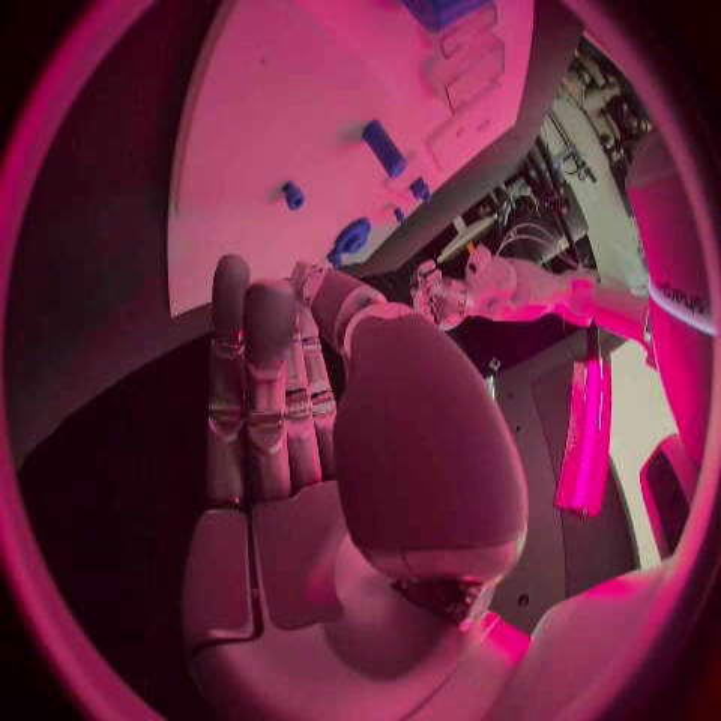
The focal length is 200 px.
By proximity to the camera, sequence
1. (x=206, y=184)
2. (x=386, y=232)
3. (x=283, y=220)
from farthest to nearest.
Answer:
(x=386, y=232)
(x=283, y=220)
(x=206, y=184)

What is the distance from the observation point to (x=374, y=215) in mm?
271

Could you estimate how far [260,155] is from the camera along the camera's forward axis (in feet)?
0.316

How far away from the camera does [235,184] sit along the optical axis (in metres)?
0.101

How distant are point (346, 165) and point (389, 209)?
5.79 inches

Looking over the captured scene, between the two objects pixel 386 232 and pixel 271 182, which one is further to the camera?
pixel 386 232

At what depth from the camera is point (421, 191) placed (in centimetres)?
23.3

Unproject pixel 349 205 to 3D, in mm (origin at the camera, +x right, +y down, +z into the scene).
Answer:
(-7, -147, 213)

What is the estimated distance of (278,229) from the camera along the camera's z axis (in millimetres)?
176

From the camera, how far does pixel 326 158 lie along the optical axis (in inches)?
5.24

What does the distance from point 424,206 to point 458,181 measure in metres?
0.093

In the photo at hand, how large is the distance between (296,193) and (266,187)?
0.084 ft

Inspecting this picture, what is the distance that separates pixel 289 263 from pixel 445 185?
322mm

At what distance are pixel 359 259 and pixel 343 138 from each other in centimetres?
28.5

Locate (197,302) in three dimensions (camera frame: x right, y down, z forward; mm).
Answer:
(-166, -48, 170)

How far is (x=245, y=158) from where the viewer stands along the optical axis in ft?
0.297

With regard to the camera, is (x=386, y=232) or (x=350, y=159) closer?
(x=350, y=159)

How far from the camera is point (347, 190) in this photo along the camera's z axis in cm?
18.6

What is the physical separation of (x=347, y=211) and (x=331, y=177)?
0.222ft

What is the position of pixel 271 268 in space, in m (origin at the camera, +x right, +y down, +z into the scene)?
(-0.101, -0.089, 0.222)

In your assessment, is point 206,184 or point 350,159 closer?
point 206,184

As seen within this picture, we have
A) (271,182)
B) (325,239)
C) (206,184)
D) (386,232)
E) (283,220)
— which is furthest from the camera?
(386,232)

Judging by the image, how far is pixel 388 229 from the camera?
35.0 centimetres
